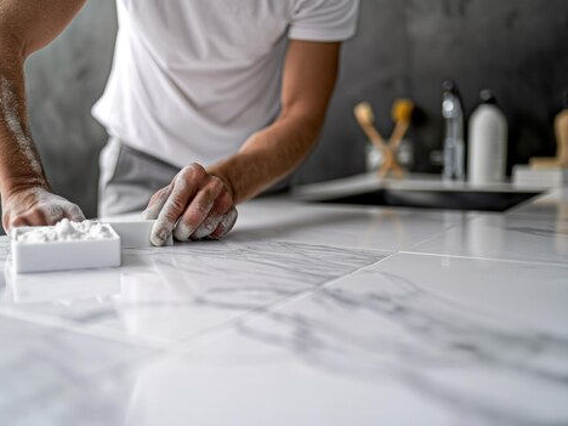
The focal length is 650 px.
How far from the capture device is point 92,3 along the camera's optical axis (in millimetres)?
2798

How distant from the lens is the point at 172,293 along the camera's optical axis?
0.70 metres

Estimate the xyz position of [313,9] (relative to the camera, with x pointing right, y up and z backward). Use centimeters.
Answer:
(7, 48, -152)

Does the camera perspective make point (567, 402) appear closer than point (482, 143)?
Yes

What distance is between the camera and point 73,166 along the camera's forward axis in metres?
3.01

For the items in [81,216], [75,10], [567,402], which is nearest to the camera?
[567,402]

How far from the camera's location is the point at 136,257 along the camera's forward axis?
890 millimetres

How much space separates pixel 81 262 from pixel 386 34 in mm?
1860

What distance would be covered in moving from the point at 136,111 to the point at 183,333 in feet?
3.90

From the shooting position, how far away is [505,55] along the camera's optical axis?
2224 millimetres

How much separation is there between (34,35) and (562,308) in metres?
0.99

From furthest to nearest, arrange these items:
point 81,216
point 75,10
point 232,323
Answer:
point 75,10
point 81,216
point 232,323

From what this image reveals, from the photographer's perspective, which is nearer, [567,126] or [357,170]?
[567,126]

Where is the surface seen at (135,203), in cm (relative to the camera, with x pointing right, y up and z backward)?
(-40, 3, -171)

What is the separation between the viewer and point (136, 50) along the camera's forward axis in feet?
5.23

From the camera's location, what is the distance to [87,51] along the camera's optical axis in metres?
2.89

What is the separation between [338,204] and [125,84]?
65cm

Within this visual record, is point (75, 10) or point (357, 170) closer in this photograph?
point (75, 10)

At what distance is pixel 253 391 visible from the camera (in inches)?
18.3

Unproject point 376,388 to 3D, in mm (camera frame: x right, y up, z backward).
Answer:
(67, -127, -468)

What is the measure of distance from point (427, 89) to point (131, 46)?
1.17 m

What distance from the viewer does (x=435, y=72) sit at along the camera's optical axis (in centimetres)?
234

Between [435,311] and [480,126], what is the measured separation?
158 centimetres
